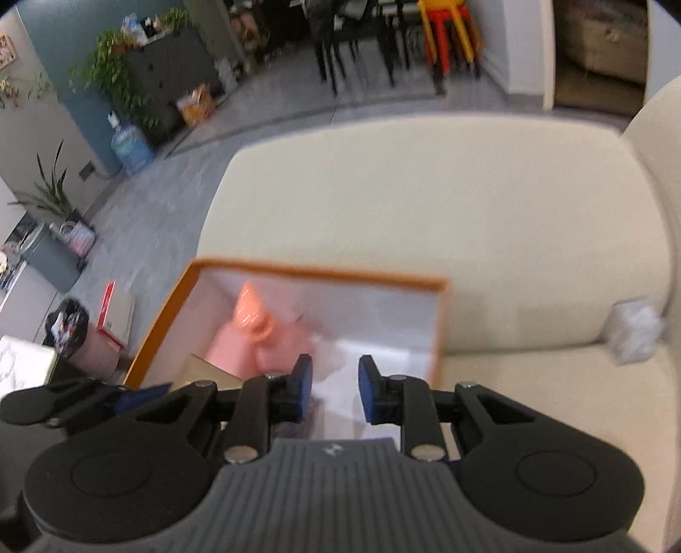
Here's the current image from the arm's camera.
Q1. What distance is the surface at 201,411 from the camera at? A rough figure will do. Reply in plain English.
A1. The depth of the surface at 201,411 is 3 inches.

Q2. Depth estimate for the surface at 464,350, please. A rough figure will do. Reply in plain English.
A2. Measured from the camera, the surface at 464,350 is 11 inches away.

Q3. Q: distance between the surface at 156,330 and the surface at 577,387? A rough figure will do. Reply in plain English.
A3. The distance separating the surface at 156,330 and the surface at 577,387 is roughly 14 inches.

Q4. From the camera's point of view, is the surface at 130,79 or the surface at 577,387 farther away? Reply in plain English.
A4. Seen from the camera, of the surface at 577,387 and the surface at 130,79 the further one is the surface at 130,79.

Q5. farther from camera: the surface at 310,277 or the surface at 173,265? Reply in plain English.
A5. Depth comparison of the surface at 310,277 and the surface at 173,265: the farther is the surface at 173,265.

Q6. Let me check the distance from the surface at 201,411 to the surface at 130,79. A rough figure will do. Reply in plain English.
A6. Measured point to point, the surface at 201,411 and the surface at 130,79 are 110 inches apart.

